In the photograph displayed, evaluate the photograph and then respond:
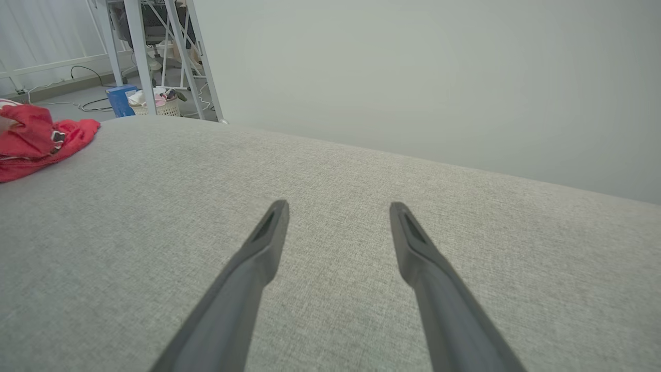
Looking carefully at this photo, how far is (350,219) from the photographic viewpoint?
0.204m

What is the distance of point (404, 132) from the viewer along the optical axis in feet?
1.688

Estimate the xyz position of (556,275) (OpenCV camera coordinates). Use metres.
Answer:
(0.146, 0.058, 0.158)

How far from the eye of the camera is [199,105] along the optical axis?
1.384 meters

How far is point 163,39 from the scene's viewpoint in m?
2.160

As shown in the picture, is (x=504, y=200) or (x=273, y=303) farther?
(x=504, y=200)

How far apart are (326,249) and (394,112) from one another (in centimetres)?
39.9

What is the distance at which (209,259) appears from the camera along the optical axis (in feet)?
0.565

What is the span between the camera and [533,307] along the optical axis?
0.460ft

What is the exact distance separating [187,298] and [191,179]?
143mm

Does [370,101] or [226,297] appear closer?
[226,297]

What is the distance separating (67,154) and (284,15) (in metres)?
0.435

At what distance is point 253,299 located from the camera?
7.3 cm

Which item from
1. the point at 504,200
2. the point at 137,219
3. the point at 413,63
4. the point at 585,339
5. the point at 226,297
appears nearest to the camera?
the point at 226,297

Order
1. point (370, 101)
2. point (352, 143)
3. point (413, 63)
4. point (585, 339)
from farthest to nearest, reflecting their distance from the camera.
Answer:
point (352, 143) > point (370, 101) > point (413, 63) > point (585, 339)

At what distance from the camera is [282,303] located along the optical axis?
145 millimetres

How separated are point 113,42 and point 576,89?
6.753 ft

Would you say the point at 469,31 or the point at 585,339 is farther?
the point at 469,31

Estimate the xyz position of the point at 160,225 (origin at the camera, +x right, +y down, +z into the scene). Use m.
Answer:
(-0.135, 0.032, 0.201)

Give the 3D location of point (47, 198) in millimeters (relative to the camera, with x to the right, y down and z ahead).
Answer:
(-282, 13, 240)

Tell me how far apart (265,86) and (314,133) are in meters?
0.169

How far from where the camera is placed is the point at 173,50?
210.4 cm

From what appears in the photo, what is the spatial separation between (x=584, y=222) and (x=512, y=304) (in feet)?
0.432
